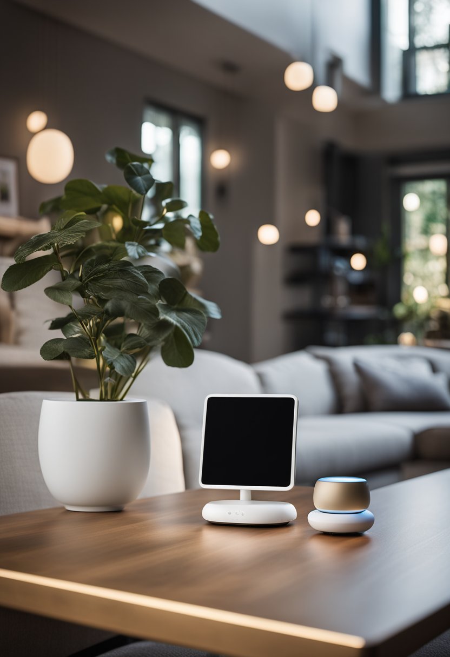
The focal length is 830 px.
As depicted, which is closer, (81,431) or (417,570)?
(417,570)

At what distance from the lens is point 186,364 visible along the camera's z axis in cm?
171

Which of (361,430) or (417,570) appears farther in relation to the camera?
(361,430)

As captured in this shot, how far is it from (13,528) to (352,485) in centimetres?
59

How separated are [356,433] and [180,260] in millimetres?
2940

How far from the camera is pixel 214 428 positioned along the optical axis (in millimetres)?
1603

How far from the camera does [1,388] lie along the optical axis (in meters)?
2.70

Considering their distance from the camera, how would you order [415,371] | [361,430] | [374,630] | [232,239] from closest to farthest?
1. [374,630]
2. [361,430]
3. [415,371]
4. [232,239]

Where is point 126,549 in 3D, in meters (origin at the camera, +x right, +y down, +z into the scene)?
(-0.15, 0.34, 1.28)

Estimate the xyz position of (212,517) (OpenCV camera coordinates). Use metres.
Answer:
(-0.02, 0.34, 1.48)

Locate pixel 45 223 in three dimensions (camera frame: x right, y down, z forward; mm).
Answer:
(-1243, -729, 5777)

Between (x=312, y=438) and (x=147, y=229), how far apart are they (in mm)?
1952

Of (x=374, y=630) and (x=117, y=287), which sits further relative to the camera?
(x=117, y=287)

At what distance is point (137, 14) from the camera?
19.8 ft

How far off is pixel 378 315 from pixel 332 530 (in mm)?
8381

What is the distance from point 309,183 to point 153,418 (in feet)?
23.8

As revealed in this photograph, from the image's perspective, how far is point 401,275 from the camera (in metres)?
9.84

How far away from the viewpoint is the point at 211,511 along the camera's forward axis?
148 cm

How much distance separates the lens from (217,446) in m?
1.58

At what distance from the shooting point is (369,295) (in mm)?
9641

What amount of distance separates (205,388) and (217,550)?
2.17 meters

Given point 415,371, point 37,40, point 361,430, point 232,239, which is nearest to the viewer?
point 361,430

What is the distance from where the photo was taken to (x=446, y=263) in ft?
31.3
